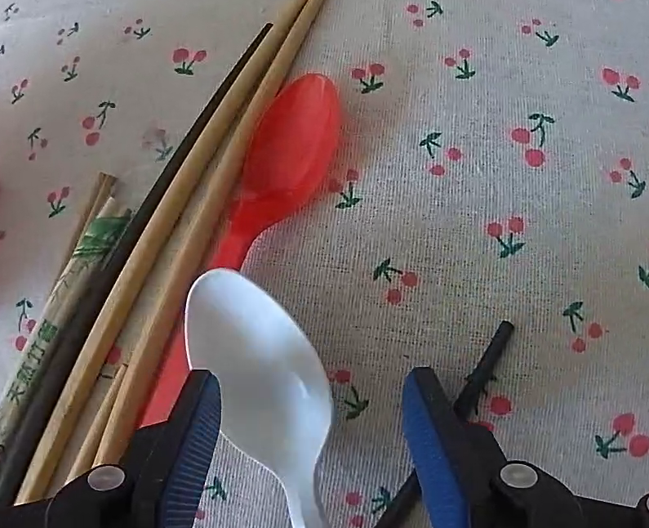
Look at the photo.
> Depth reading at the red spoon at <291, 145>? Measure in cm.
14.2 centimeters
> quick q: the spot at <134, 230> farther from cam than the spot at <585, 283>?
Yes
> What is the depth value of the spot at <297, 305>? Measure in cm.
13.8 centimeters
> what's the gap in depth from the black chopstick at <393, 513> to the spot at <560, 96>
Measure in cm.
2.1 centimeters
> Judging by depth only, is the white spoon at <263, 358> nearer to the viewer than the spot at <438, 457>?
No
